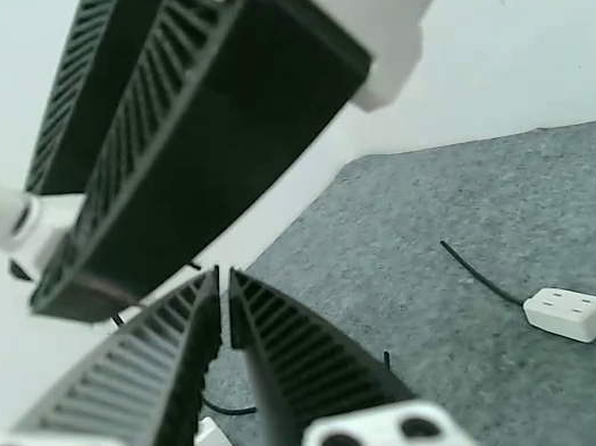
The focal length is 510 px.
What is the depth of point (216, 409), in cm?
47.6
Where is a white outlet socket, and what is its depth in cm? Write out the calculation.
Position in the image: (565, 312)
Edges: (561, 334), (572, 291)
Size in the image = sqrt((572 - 561)^2 + (334 - 291)^2) = 44 px
True size ≈ 3.3 cm
Depth = focal length * true size / size in the image = 510 * 3.3 / 44 = 38.2 cm
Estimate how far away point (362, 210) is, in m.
0.71
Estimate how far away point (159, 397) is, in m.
0.08
